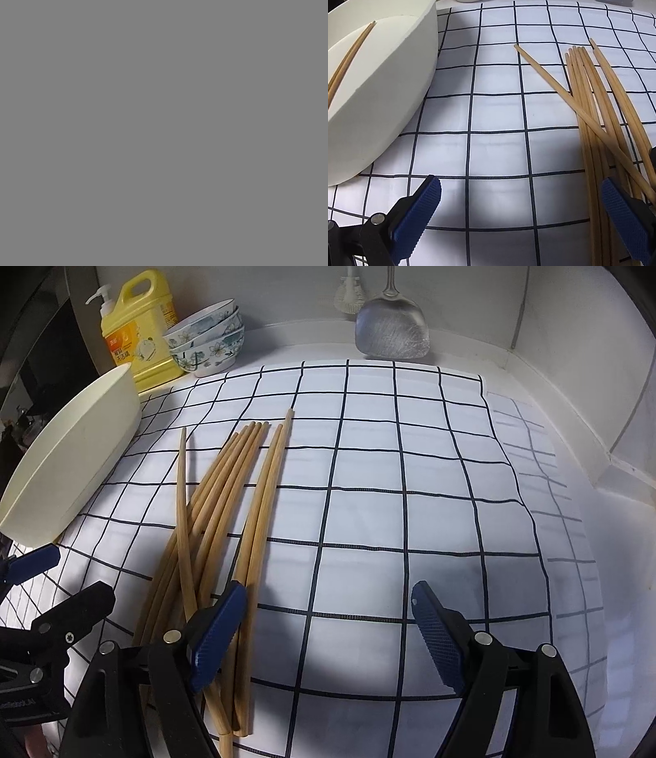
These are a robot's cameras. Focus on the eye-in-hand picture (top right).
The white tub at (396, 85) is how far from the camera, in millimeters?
Its depth is about 127 millimeters.
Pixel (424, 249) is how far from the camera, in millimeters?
Its depth is about 125 millimeters.
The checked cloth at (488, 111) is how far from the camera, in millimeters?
Its depth is about 177 millimeters.
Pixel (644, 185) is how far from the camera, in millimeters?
Its depth is about 124 millimeters.
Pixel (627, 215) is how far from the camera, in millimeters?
Its depth is about 70 millimeters.
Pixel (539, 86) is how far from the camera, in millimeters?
Its depth is about 187 millimeters.
